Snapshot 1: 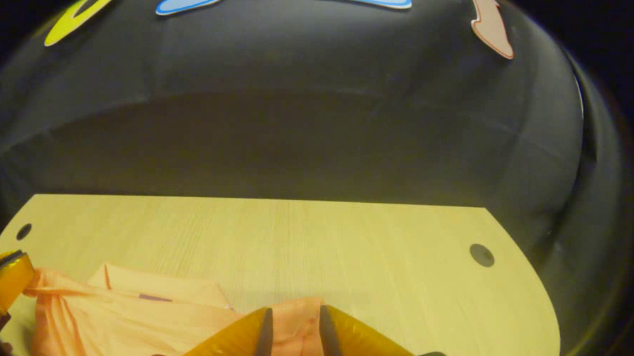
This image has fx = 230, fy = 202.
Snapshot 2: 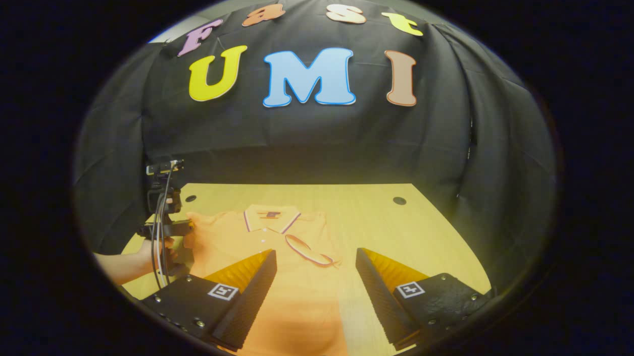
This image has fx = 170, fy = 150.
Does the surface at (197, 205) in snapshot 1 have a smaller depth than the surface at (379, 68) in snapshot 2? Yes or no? Yes
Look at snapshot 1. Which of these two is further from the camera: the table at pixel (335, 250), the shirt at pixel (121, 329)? The table
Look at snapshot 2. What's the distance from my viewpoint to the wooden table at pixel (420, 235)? Approx. 37.2 centimeters
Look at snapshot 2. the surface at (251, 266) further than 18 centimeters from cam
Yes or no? No
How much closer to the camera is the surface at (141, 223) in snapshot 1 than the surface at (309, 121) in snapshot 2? 31.1 centimeters
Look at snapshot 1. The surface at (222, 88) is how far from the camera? Approx. 25.3 centimeters
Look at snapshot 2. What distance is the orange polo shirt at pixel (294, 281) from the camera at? Approx. 26.6 centimeters
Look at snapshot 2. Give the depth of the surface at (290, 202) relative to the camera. Approx. 54.6 centimeters
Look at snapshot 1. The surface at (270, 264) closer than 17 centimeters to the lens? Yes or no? No
